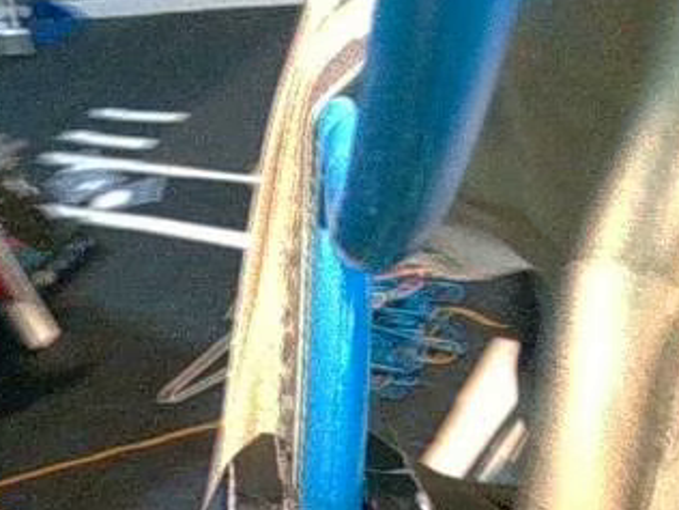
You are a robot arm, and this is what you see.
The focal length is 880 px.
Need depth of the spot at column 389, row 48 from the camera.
64 millimeters
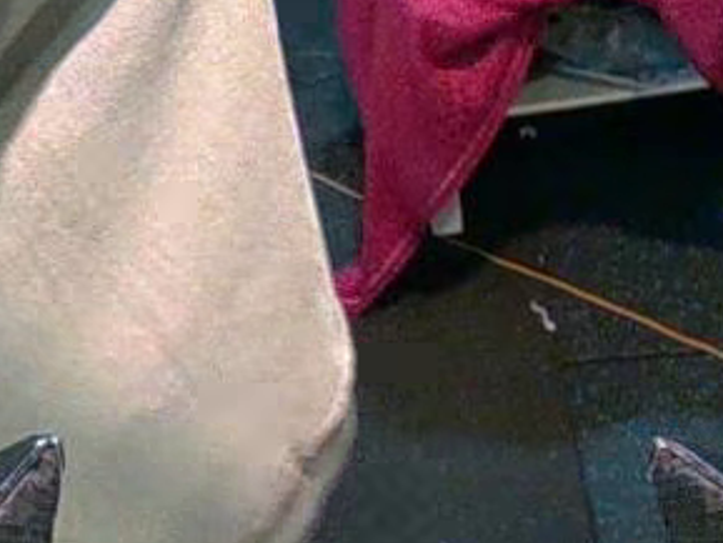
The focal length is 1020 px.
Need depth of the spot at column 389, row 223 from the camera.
1273 millimeters
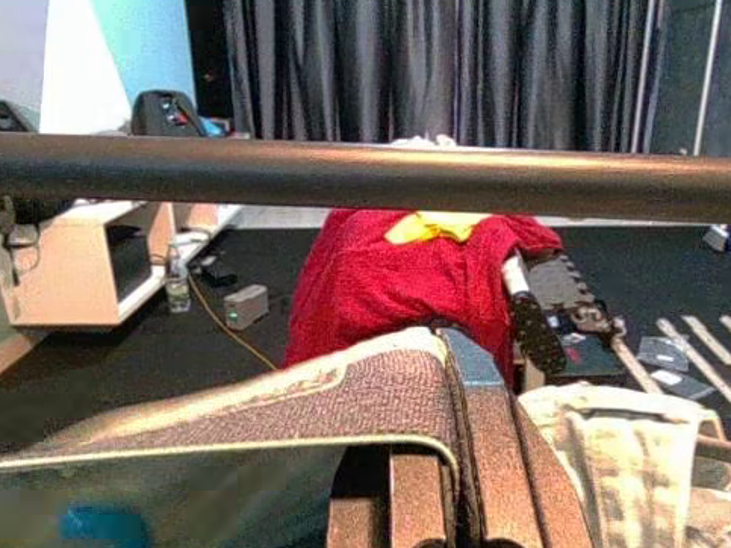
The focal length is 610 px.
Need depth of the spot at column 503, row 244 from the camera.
1237 millimeters
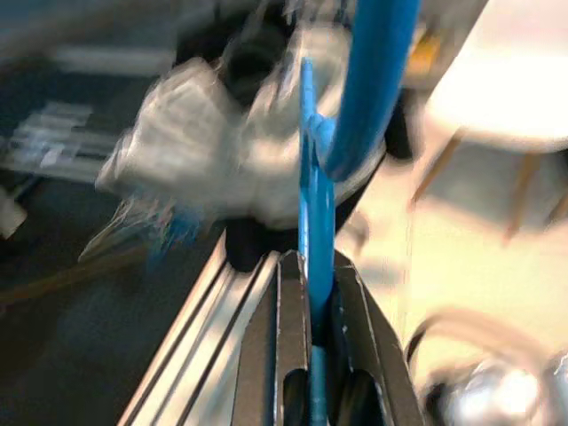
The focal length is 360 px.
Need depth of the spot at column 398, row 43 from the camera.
66 millimeters
